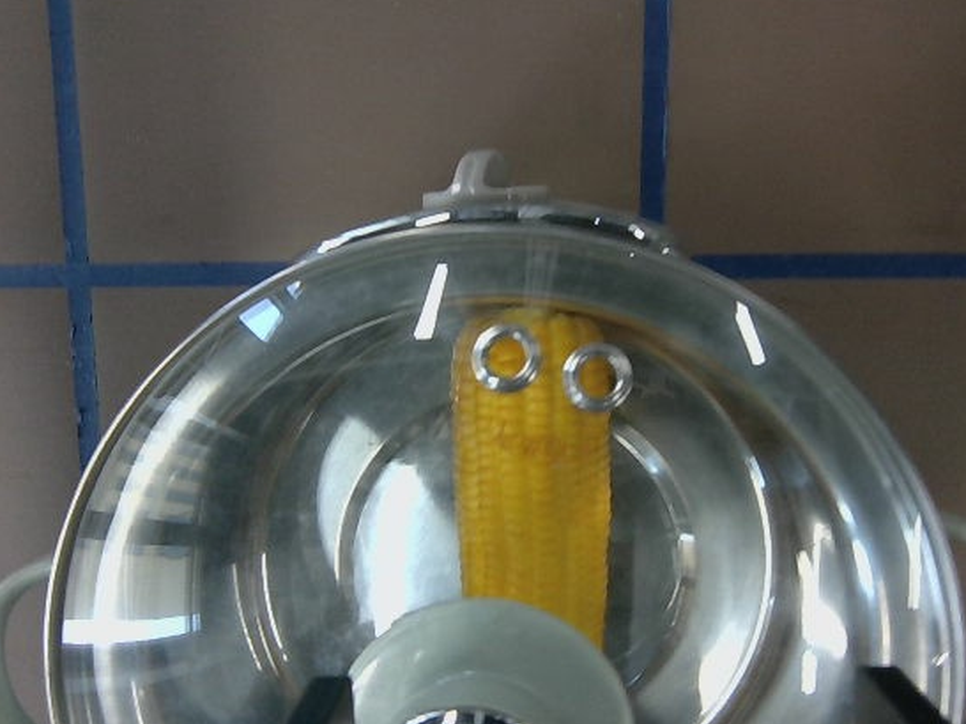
### what move, relative to the hand itself, reaches the corn
1: 1.4 cm left, then 2.9 cm down, then 9.0 cm forward
2: 1.4 cm left, then 2.9 cm up, then 9.0 cm forward
2

### Where's the lid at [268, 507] relative to the claw, left or right?
1: left
2: right
1

### With 30 cm more along my pointing direction, would I still be short of the lid?
1: Yes
2: No
2

